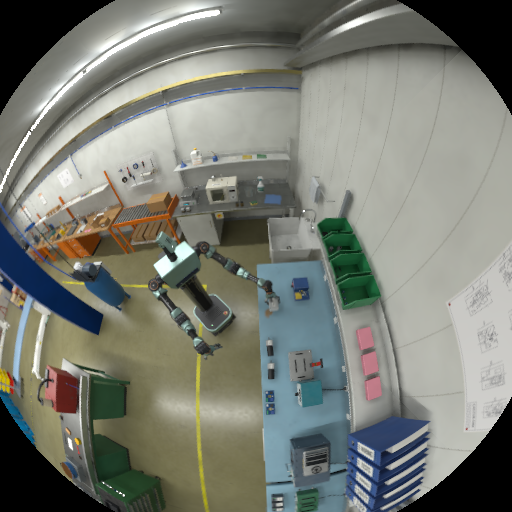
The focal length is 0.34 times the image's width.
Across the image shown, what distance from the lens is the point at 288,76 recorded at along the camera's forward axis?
57.88 inches

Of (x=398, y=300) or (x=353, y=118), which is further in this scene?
(x=353, y=118)

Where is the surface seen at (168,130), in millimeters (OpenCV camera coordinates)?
(-1361, -1951, 2012)

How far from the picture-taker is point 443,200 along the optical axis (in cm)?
37.8

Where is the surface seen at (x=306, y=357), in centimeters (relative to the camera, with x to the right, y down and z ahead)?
(41.8, 84.1, 125.2)

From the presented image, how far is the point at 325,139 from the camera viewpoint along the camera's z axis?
140.3 centimetres

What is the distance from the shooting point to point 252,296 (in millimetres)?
2566

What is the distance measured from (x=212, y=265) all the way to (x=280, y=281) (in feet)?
5.15

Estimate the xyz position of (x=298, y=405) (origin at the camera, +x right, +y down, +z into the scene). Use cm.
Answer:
(33.7, 118.5, 101.3)

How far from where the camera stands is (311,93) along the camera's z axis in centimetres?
137.1

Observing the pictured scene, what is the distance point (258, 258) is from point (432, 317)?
2646mm

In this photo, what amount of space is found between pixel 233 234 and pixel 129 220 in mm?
2039

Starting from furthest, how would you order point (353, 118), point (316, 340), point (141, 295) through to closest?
point (141, 295), point (316, 340), point (353, 118)

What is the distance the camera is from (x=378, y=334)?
786 mm

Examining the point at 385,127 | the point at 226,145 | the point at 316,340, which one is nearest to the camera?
the point at 385,127

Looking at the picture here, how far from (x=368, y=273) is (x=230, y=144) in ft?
8.43

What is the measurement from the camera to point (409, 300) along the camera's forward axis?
0.62 metres

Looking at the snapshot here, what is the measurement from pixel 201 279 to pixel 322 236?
7.125 feet

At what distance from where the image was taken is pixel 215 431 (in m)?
1.38

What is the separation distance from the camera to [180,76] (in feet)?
4.42

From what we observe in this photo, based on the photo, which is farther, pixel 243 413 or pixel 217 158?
pixel 217 158

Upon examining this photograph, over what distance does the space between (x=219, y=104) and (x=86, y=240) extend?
14.432ft

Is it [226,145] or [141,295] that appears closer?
[226,145]
